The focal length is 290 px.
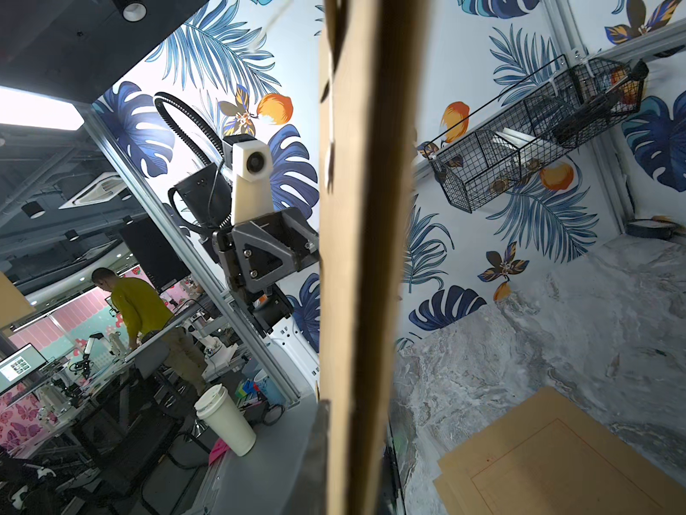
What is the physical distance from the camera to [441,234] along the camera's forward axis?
79.8cm

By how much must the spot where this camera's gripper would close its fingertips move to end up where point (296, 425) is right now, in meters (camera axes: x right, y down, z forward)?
(-0.128, 0.388, 0.711)

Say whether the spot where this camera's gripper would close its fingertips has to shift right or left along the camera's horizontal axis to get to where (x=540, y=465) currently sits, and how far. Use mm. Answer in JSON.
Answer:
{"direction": "right", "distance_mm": 300}

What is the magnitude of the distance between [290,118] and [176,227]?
0.402 metres

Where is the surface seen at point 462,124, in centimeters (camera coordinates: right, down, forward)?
(29.1, -30.2, 70.3)

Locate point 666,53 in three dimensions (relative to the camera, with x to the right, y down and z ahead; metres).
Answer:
(0.569, -0.335, 0.514)

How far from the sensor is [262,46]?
65.3 centimetres

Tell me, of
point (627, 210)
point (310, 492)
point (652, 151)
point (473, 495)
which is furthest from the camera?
point (627, 210)

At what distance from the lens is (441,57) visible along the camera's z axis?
66.8 centimetres

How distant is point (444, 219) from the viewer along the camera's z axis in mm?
784

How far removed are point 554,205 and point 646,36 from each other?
0.357 m

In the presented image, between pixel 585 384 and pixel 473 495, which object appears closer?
pixel 473 495

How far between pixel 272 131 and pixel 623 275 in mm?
855

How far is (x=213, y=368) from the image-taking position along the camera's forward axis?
1.378 meters

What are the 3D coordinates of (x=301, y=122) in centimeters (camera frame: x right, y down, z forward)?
(-10.4, -31.0, 70.0)

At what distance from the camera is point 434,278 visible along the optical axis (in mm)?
836

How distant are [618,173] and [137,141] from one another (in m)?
1.207

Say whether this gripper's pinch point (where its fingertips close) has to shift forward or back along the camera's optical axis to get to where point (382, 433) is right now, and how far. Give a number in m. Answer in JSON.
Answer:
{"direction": "back", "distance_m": 0.033}

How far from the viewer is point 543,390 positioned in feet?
1.744

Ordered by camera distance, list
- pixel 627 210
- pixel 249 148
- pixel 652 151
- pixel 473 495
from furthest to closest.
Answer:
1. pixel 627 210
2. pixel 652 151
3. pixel 473 495
4. pixel 249 148

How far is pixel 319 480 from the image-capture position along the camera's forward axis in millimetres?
64

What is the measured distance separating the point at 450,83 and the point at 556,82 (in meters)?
0.232

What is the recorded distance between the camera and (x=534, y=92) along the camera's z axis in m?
0.660

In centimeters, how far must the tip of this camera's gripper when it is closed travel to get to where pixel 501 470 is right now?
52.3

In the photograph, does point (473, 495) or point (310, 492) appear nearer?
point (310, 492)

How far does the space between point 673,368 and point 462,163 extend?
0.498m

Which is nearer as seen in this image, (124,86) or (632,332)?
(632,332)
